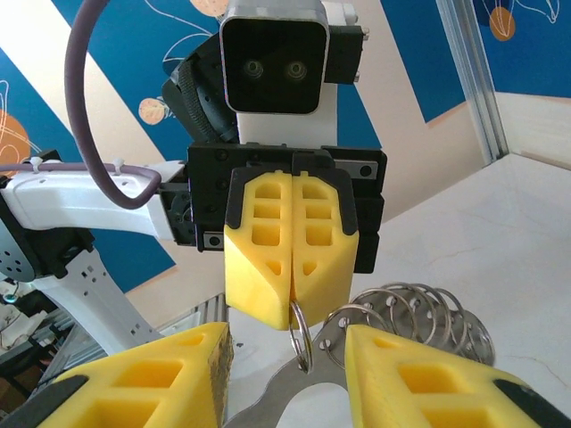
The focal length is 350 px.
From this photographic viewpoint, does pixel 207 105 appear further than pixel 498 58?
No

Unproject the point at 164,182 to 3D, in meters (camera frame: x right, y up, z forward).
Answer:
(-0.099, 0.026, 0.291)

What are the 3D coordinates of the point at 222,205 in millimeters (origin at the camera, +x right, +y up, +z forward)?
(-32, 4, 182)

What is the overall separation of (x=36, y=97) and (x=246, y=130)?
66.8cm

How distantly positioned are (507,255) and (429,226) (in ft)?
0.54

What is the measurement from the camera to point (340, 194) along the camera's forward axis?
0.14 meters

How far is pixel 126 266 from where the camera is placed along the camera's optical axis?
794 millimetres

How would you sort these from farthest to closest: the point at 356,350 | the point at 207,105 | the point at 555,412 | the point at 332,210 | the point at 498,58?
the point at 498,58 → the point at 207,105 → the point at 332,210 → the point at 356,350 → the point at 555,412

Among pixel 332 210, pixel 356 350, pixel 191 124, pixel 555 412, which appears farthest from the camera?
pixel 191 124

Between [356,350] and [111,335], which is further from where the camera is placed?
[111,335]

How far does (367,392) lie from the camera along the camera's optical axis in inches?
2.80

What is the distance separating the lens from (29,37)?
1.999ft

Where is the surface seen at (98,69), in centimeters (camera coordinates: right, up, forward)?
(-34.2, 26.6, 64.1)

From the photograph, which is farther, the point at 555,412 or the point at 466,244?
the point at 466,244

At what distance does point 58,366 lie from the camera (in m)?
0.95

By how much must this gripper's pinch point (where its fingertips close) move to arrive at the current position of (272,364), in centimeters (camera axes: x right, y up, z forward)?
(-2.0, -21.8, 49.2)

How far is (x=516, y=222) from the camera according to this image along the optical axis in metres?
0.58

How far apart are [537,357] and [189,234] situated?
409mm

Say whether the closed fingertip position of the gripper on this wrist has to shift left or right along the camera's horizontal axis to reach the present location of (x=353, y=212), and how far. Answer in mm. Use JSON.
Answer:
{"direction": "right", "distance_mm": 26}

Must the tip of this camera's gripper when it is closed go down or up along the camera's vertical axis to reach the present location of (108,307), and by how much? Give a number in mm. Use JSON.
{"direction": "down", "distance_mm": 85}

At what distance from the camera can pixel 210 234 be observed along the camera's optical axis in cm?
19.6

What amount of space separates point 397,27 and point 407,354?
2.469 ft

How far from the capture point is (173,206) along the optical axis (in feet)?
0.93

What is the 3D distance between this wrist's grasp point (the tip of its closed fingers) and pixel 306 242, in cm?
4.0

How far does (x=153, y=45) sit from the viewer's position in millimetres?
638

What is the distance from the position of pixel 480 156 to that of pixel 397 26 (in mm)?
358

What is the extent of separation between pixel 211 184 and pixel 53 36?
647 millimetres
